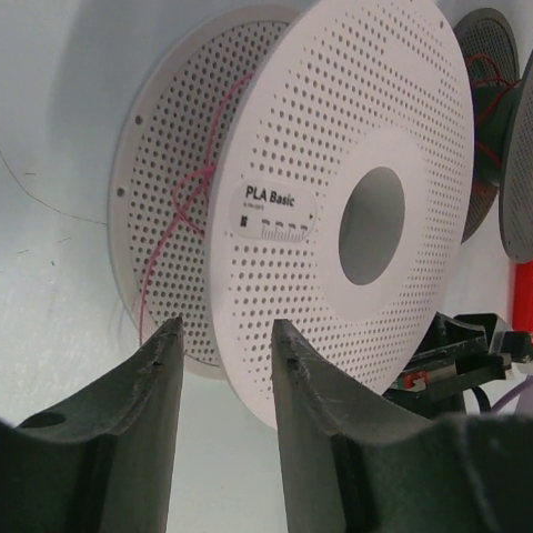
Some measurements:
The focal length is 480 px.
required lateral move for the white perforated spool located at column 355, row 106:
right
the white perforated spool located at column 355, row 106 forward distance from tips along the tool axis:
7.9 cm
